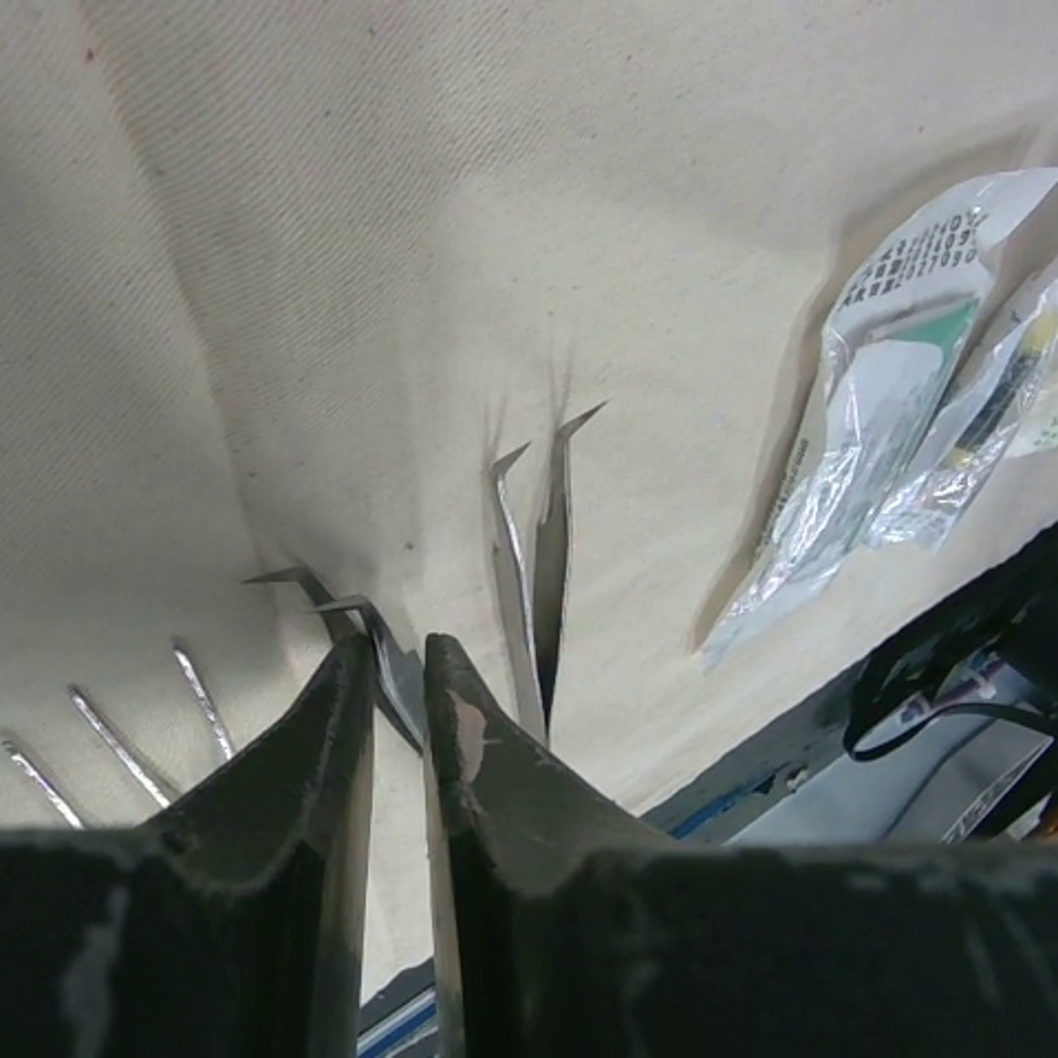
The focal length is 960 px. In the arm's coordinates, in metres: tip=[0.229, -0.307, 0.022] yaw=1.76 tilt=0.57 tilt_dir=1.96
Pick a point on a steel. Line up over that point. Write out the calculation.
Steel: pixel (148, 781)
Going straight down, the gripper lands at: (365, 613)
Offset right in the image ~ -0.040 m
Offset up in the image ~ -0.017 m
Image right, in the arm's axes = (cos(yaw), sin(yaw)) = (cos(1.76), sin(1.76)) = (-0.188, 0.982)
Image up, in the arm's axes = (-sin(yaw), cos(yaw)) = (-0.982, -0.188)
Move = offset right * image right + offset up * image up = -0.040 * (-0.188, 0.982) + (-0.017) * (-0.982, -0.188) = (0.024, -0.036) m
New position = tip + move = (0.229, -0.307) + (0.024, -0.036) = (0.253, -0.343) m
Distance to move = sqrt(0.024**2 + (-0.036)**2) = 0.043 m
Lined up to begin with (within 0.02 m)? 0.043 >= 0.02, so no
